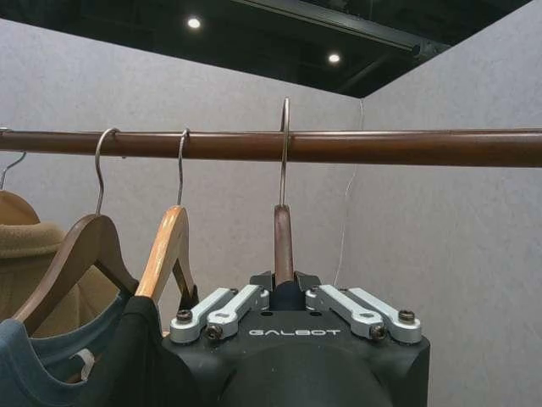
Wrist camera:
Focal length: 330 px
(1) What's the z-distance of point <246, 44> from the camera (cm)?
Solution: 332.0 centimeters.
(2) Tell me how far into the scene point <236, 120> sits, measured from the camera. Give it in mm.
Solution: 1953 millimeters.
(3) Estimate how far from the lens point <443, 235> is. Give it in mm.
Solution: 1137 millimeters.
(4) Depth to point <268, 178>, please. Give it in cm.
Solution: 201.4 centimeters.
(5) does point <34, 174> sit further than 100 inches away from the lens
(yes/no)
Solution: No.
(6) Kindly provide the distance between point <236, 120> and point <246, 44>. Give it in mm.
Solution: 1768 millimeters.
